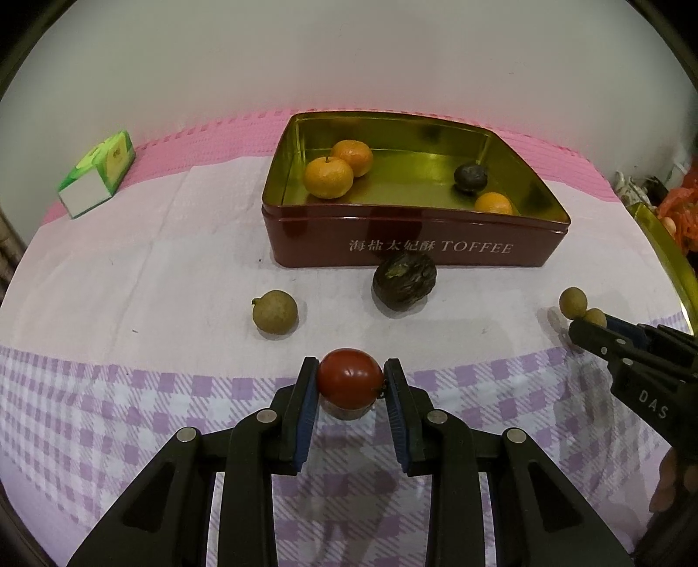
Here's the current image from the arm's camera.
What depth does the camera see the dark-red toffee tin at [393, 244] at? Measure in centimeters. The camera is 16.8 cm from the dark-red toffee tin at [393, 244].
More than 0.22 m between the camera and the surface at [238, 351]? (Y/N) N
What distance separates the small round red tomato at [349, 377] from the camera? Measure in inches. I'd say 4.1 in.
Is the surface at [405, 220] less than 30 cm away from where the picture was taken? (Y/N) Y
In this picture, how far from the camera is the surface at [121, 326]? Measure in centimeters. The depth is 14.8 cm.
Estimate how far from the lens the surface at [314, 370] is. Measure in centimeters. The camera is 10.9 cm from the surface at [314, 370].
